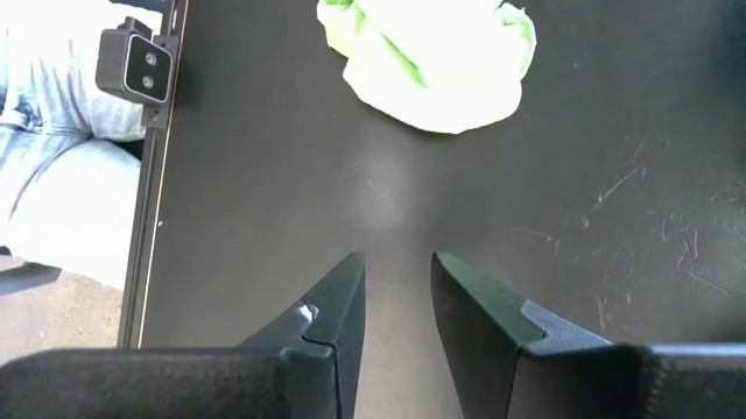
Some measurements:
> How far forward must the end effector still travel before its fingertips come level with the towel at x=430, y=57? Reply in plain English.
About 6.5 in, forward only.
> Where does the towel lie vertically with respect to the gripper's line of approach, according to the wrist camera? Reply in plain English.
Go 2.4 in up.
> What left-right shift would put the TCP in line with the towel? Reply in plain English.
1.0 in right, approximately.
